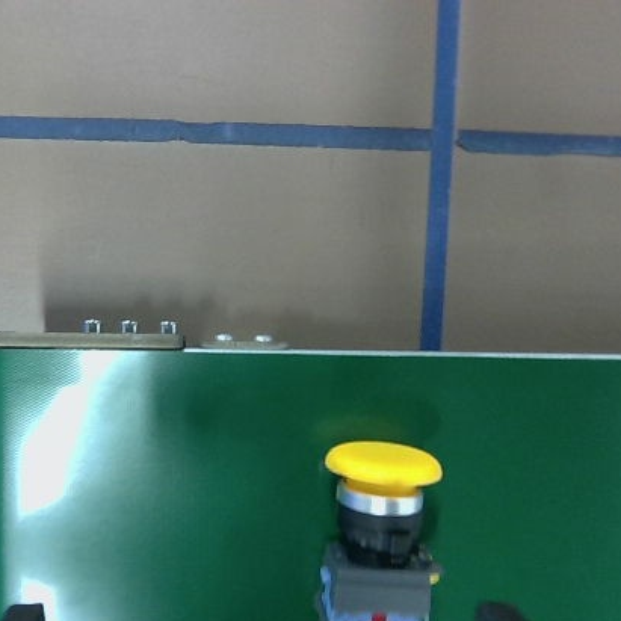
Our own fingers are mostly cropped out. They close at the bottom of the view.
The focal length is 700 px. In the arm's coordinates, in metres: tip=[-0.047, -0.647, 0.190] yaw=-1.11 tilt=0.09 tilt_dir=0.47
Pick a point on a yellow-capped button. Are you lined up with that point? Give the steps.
Yellow-capped button: pixel (375, 467)
Spot straight below the gripper: (248, 512)
Offset right in the picture ~ 0.046 m
Offset up in the picture ~ 0.017 m
Picture right, in the arm's axes = (cos(yaw), sin(yaw)) = (cos(-1.11), sin(-1.11)) = (0.445, -0.896)
Picture up, in the arm's axes = (-sin(yaw), cos(yaw)) = (0.896, 0.445)
Move = offset right * picture right + offset up * picture up = 0.046 * (0.445, -0.896) + 0.017 * (0.896, 0.445) = (0.036, -0.034) m
Target = tip + move = (-0.047, -0.647) + (0.036, -0.034) = (-0.011, -0.681) m
Distance to move = sqrt(0.036**2 + (-0.034)**2) = 0.050 m
Lined up (within 0.02 m)? 0.050 >= 0.02, so no
